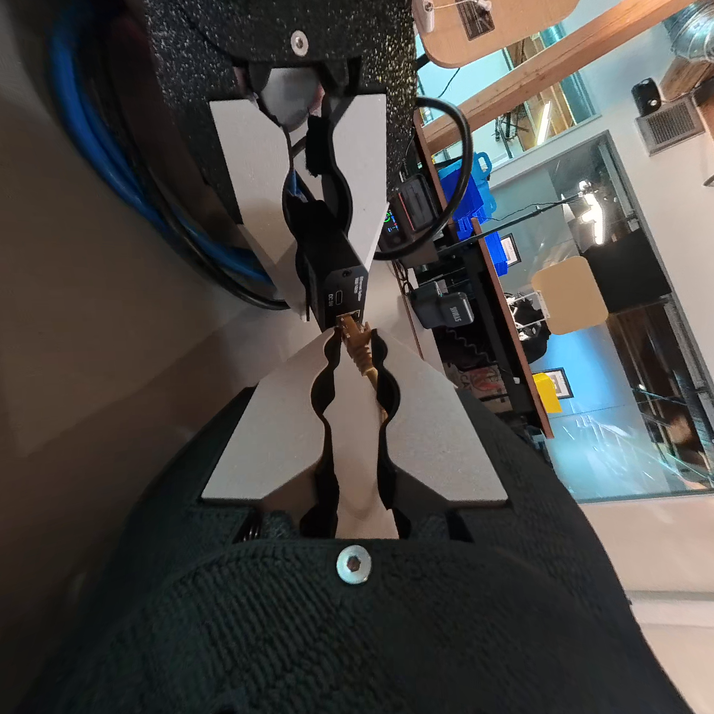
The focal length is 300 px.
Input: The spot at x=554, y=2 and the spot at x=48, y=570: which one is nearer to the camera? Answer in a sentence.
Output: The nearer one is the spot at x=48, y=570.
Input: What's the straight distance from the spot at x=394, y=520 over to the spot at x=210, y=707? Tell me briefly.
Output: About 22.2 cm.
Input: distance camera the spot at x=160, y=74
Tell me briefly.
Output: Somewhere near 9.5 cm.
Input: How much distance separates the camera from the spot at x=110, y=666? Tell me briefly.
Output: Depth: 4.0 cm.
